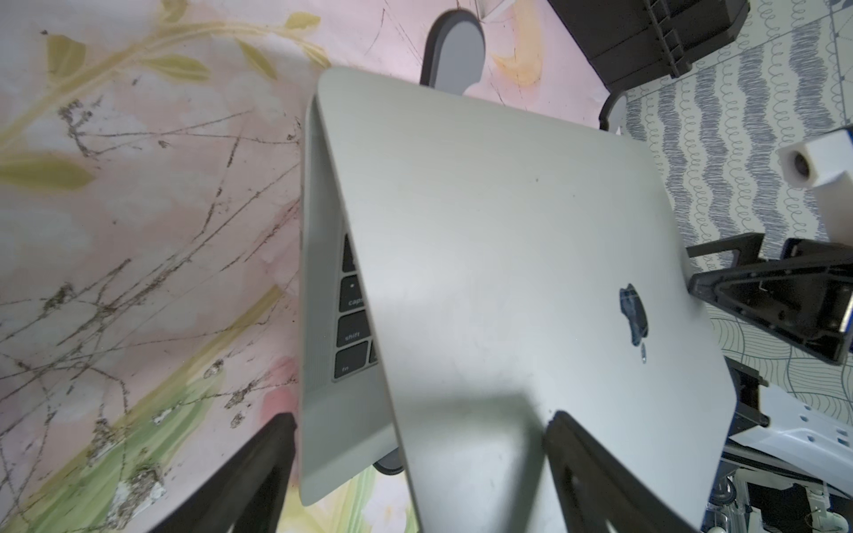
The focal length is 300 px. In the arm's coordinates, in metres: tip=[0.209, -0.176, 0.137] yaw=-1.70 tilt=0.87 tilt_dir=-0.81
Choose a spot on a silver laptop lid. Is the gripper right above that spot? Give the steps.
Silver laptop lid: pixel (508, 212)
Spot straight below the gripper: (421, 429)
Gap right in the image ≈ 0.034 m
Gap up in the image ≈ 0.071 m
Image right, in the arm's axes = (cos(yaw), sin(yaw)) = (cos(-1.70), sin(-1.70)) = (-0.129, -0.992)
Image up, in the arm's axes = (-sin(yaw), cos(yaw)) = (0.992, -0.129)
Move = gap right × image right + gap up × image up = 0.034 × (-0.129, -0.992) + 0.071 × (0.992, -0.129) = (0.066, -0.043) m
Goal = tip + move = (0.209, -0.176) + (0.066, -0.043) = (0.275, -0.219) m
Length of the move = √(0.066² + (-0.043)²) = 0.079 m
Lined up (within 0.02 m)? 0.079 ≥ 0.02, so no
